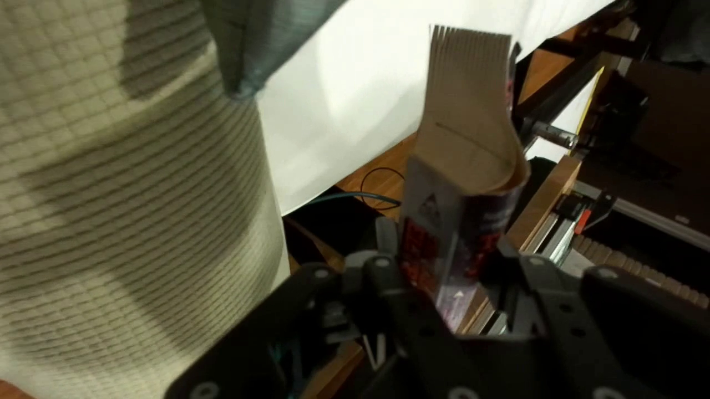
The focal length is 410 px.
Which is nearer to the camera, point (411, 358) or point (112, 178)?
point (411, 358)

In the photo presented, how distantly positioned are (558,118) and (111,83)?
1.795 metres

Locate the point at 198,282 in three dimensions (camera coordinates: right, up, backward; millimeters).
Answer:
(-93, -48, -239)

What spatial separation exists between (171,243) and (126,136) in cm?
6.5

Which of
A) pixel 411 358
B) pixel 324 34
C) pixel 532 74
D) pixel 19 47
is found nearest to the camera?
pixel 411 358

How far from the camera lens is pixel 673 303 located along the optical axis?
0.344 ft

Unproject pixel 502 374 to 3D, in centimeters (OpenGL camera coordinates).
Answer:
(3.0, -3.6, -8.5)

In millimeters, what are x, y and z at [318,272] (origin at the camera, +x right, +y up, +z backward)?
(-12, -21, -119)

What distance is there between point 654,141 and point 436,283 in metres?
5.742

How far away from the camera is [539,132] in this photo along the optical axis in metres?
1.497

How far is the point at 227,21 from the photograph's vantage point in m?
0.148

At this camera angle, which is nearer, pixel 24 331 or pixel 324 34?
pixel 24 331

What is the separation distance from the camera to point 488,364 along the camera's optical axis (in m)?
0.087

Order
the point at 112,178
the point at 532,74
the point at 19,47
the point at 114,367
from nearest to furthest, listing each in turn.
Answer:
the point at 19,47
the point at 112,178
the point at 114,367
the point at 532,74

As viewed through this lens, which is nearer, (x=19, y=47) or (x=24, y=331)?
(x=19, y=47)

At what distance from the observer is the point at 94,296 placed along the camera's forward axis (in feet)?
0.645

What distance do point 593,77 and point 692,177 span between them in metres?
3.834

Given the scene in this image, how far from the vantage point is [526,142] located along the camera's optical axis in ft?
4.986

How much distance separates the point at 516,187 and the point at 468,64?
0.040m

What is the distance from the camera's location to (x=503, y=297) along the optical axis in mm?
139

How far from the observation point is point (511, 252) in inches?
5.36

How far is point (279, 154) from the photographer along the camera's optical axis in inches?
19.75

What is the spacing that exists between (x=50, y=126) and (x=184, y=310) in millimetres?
132
